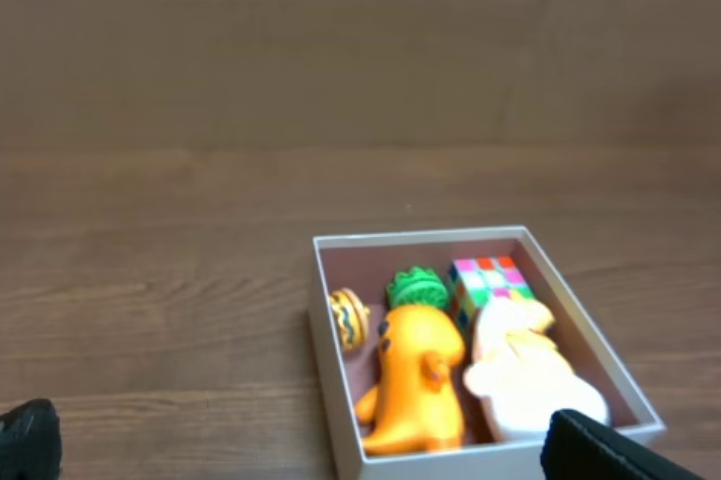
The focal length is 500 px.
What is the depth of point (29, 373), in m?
0.408
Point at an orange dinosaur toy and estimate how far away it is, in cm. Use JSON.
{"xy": [411, 405], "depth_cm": 33.6}
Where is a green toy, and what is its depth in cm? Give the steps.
Location: (417, 288)
Edge pixels: (388, 286), (446, 288)
Apparent span = sqrt((446 - 388)**2 + (288 - 286)**2) = 58 px
Real span ~ 5.1 cm
Depth = focal length * real span / apparent span = 500 * 5.1 / 58 = 44.0 cm
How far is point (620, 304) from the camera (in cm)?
49.6
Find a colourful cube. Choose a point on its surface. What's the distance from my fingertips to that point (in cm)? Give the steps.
Where the fingertips would meet: pixel (298, 425), depth ~ 9.5 cm
Colourful cube: pixel (484, 277), depth ~ 43.5 cm
Forward = object depth - fingertip depth = 43.5 - 9.5 = 34.0 cm
Right of the fingertips ~ 15.9 cm
Down from the fingertips ~ -0.9 cm
Straight-line distance = sqrt(forward**2 + right**2 + down**2) = sqrt(34.0**2 + 15.9**2 + (-0.9)**2) = 37.5 cm
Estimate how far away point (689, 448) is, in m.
0.388
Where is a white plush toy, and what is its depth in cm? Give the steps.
Location: (522, 379)
Edge pixels: (481, 398), (561, 355)
Apparent span = sqrt((561 - 481)**2 + (398 - 355)**2) = 91 px
Real span ~ 6.4 cm
Depth = focal length * real span / apparent span = 500 * 6.4 / 91 = 35.2 cm
